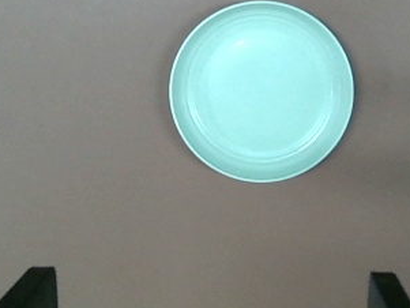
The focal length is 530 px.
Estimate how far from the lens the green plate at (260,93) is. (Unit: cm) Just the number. 58.8
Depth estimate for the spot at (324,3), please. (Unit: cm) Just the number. 55.7
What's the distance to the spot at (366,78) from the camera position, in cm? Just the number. 57.4
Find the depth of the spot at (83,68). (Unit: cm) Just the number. 60.8
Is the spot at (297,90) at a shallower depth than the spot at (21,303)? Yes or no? no
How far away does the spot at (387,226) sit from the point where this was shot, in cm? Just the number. 61.5
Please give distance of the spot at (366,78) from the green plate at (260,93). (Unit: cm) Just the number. 12.0
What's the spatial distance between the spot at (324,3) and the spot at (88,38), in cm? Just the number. 26.7
